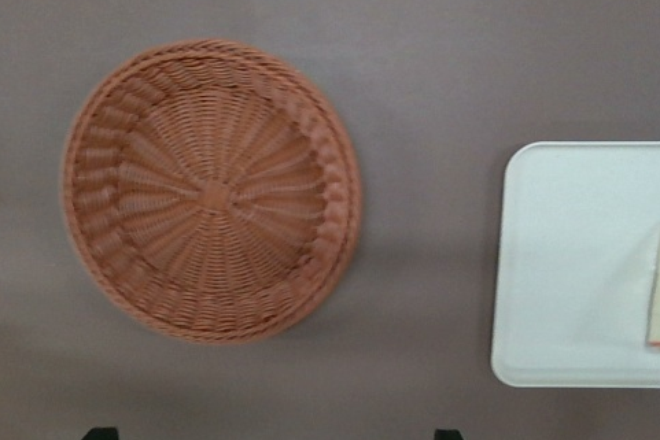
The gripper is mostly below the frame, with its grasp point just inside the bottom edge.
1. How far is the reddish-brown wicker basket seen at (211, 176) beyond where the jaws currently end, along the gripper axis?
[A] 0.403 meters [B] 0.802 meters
[A]
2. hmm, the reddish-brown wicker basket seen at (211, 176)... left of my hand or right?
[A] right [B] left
[B]
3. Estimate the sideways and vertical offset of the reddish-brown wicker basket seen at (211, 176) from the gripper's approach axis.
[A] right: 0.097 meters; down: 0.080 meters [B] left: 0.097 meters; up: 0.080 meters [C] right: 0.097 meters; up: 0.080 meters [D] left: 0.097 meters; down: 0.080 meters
[B]
